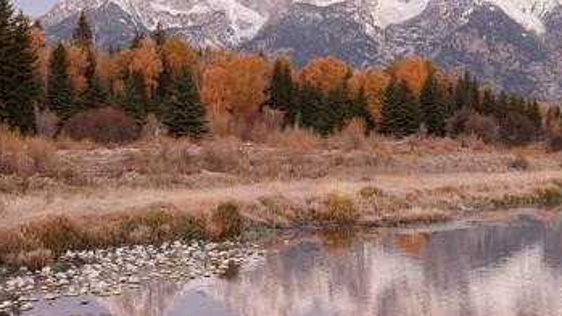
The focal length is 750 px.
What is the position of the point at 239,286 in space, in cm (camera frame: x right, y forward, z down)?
(-107, 1972, 332)

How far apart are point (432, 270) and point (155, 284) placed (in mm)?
8001

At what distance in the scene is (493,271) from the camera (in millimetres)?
21674

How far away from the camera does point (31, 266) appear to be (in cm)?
2093

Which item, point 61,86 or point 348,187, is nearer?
point 348,187

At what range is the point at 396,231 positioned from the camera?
29.9 m

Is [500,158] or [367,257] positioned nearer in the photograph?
[367,257]

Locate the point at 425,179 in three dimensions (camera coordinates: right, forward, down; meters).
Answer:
(8.59, 44.11, 1.29)

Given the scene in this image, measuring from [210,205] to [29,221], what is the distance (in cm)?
762

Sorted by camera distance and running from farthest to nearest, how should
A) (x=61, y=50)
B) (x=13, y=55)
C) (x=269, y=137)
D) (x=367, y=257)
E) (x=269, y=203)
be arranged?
(x=61, y=50), (x=269, y=137), (x=13, y=55), (x=269, y=203), (x=367, y=257)

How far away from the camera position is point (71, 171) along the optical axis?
115 feet

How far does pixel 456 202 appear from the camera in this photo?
36769mm

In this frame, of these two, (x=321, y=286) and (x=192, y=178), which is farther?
(x=192, y=178)

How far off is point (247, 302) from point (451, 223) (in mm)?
15940

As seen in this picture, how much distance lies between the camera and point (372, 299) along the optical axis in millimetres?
18749

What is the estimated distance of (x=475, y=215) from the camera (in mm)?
34659

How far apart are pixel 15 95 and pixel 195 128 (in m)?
16.1

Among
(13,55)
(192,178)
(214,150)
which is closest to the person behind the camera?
(192,178)

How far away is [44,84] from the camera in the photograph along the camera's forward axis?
72.5 metres

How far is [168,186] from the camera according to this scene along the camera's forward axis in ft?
116

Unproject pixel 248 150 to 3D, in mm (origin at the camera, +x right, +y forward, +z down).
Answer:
(-2148, 51000, -497)

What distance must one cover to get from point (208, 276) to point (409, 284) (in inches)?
215

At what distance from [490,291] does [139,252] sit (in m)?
10.5
